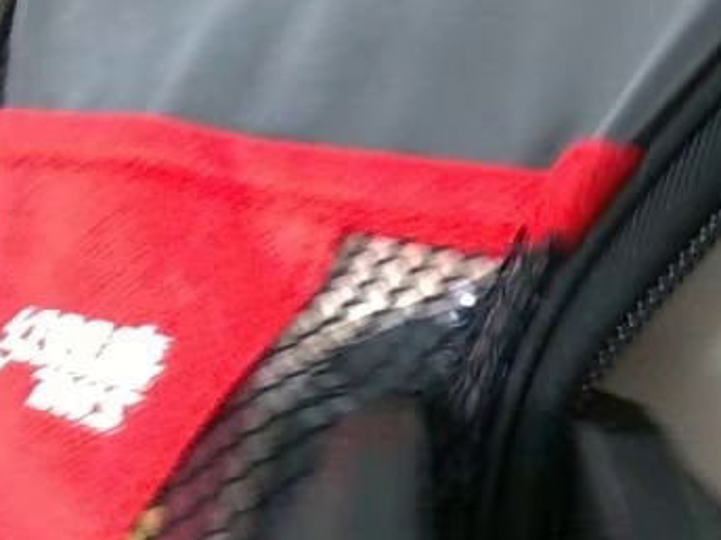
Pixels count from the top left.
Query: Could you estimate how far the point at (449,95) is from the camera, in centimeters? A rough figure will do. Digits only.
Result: 11
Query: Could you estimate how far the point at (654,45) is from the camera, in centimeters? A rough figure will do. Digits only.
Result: 9
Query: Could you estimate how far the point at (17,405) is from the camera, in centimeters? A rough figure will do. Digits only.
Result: 13
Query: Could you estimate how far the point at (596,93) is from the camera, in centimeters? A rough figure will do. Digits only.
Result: 10
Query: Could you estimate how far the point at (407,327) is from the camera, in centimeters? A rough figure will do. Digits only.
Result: 10
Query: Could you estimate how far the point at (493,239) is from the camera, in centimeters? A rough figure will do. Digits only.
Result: 10
